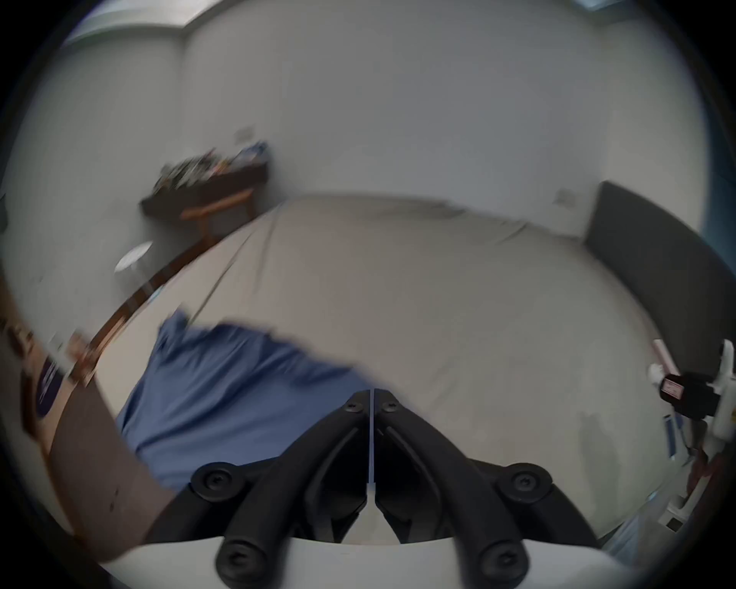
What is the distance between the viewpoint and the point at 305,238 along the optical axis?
55.7 centimetres

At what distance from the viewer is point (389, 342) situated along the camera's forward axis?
1.090 ft

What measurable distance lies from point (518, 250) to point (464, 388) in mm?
497

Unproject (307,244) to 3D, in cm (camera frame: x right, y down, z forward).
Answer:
(-15.6, -13.2, 53.5)

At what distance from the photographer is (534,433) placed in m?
0.209

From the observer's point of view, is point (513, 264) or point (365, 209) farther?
point (365, 209)

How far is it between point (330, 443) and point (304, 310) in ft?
1.077

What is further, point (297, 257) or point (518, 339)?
point (297, 257)

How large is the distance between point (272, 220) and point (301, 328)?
1.550 ft

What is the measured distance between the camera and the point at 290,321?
1.170 ft

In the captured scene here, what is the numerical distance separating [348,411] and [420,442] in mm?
35

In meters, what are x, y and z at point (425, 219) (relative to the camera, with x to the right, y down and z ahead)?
(0.181, -0.240, 0.652)

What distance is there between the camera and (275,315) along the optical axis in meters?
0.366

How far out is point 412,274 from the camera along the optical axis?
1.477ft

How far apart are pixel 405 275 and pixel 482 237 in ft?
1.084

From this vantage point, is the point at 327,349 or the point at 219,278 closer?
the point at 327,349

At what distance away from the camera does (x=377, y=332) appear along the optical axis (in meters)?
0.345

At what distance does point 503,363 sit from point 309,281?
1.274ft

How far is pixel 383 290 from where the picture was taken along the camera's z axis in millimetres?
415

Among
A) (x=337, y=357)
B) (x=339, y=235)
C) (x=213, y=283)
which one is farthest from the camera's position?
(x=339, y=235)

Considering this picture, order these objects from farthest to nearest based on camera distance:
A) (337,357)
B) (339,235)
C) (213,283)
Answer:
(339,235) → (213,283) → (337,357)

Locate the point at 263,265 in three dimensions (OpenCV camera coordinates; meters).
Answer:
(-0.247, -0.070, 0.472)

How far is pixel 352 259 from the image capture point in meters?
0.485
